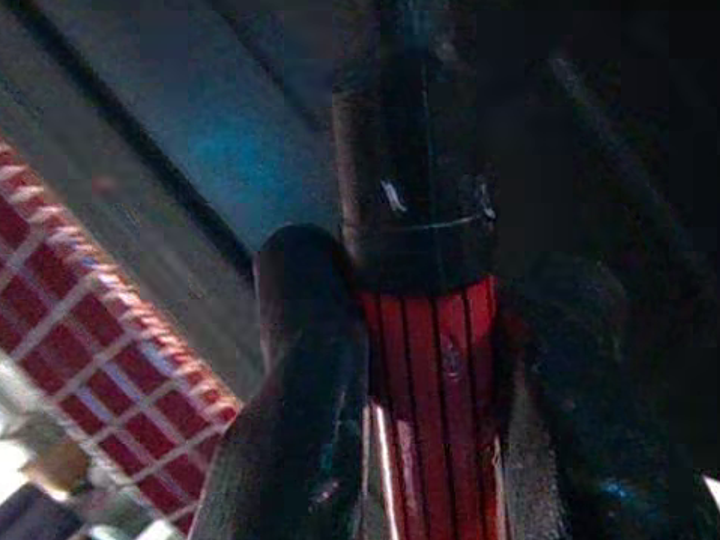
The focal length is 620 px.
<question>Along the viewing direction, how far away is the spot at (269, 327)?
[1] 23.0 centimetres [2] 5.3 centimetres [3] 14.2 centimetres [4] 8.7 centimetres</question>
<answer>4</answer>
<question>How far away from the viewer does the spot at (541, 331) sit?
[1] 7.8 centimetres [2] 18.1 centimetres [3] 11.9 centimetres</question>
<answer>1</answer>
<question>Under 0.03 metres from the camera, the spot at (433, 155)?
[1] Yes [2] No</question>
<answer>2</answer>
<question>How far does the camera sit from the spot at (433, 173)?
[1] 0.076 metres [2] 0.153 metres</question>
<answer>1</answer>
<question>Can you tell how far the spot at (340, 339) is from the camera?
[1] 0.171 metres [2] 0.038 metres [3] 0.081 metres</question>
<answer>3</answer>
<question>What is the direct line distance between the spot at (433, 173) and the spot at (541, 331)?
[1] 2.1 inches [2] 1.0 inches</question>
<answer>2</answer>
